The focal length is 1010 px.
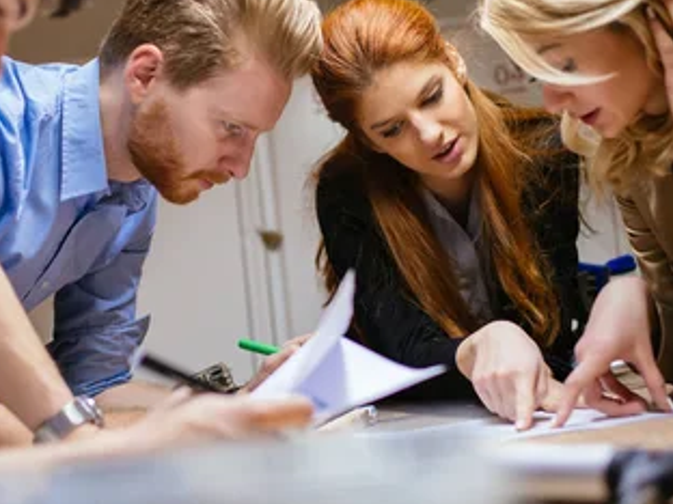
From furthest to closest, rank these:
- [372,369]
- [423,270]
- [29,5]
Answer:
[423,270] > [372,369] > [29,5]

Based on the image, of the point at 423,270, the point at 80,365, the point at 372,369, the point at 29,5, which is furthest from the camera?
the point at 423,270

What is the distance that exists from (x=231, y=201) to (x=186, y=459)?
0.55 meters

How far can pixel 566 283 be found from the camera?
1122 mm

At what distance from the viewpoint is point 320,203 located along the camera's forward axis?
1.09m

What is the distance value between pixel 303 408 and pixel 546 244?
0.57m

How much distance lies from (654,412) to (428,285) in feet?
0.84

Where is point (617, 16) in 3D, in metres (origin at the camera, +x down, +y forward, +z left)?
(-0.23, 0.98, -0.27)

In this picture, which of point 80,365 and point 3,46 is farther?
point 80,365

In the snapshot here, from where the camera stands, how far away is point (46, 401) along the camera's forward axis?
764 mm

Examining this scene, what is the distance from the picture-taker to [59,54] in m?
0.83

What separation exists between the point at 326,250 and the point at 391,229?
0.10 m

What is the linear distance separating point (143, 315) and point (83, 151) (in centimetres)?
17

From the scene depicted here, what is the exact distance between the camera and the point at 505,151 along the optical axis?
3.84ft

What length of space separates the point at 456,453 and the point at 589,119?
680 mm

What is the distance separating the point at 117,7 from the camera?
88cm

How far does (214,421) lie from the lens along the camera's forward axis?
1.89ft

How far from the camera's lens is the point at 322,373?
0.73m

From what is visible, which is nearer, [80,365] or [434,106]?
[80,365]

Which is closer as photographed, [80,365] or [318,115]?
[80,365]

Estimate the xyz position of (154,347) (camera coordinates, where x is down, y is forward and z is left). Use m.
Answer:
(0.09, 0.90, 0.17)

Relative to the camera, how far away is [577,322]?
1127 mm

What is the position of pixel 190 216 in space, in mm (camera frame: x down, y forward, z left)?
(-36, 995, 145)
